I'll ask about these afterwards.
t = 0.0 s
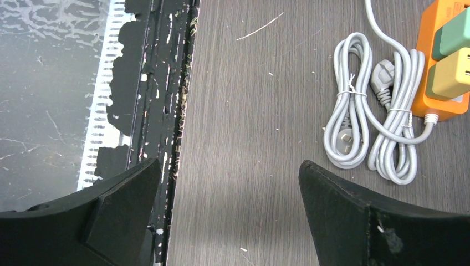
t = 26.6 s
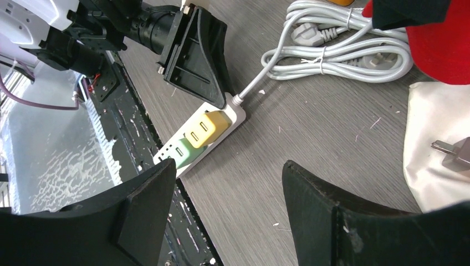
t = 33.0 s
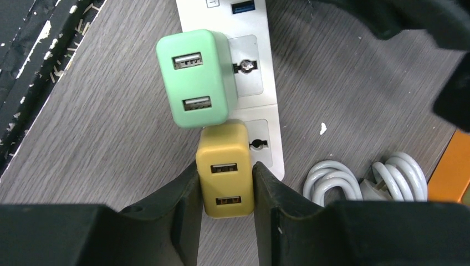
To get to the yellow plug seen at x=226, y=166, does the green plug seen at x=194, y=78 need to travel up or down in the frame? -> down
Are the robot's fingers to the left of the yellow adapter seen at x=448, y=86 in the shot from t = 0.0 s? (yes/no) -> Yes.
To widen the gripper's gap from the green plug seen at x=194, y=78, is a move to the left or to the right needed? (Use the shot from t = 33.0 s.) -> right
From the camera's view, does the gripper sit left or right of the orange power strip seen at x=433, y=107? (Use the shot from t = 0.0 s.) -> left
